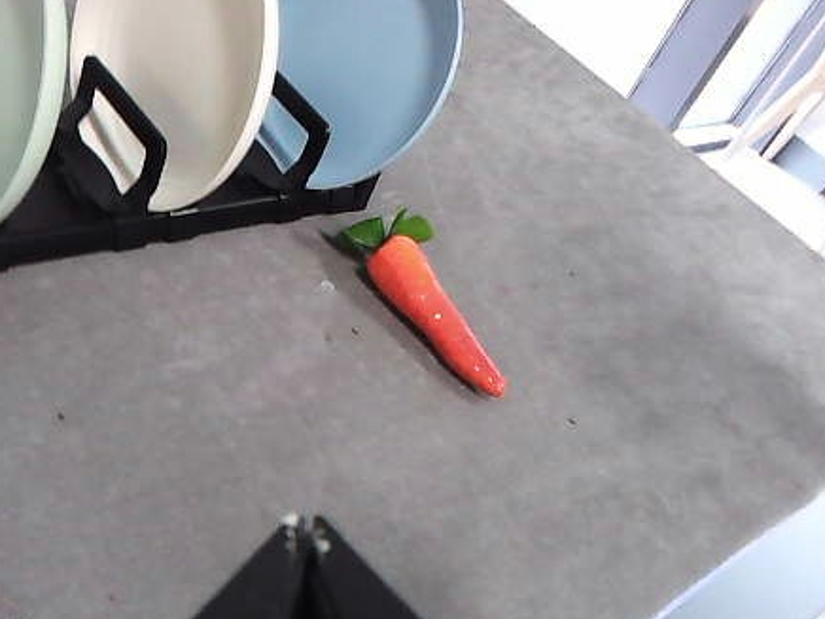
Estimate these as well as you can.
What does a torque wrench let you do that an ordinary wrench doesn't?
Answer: It lets you tighten a bolt to a chosen amount of torque.
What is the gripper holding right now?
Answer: The gripper doesn't appear to be holding anything.
Compute the lateral displacement of the plate rack seen at (27,241) from the center of the fingertips. Use millimetres.
Answer: left by 170 millimetres
how much further does the gripper need to advance to be level with the plate rack seen at (27,241)
Use millimetres.
Answer: 407 millimetres
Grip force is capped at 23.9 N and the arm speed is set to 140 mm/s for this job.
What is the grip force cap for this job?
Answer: 23.9 N
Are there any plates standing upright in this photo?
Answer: Yes, some plates are standing upright in a black rack.
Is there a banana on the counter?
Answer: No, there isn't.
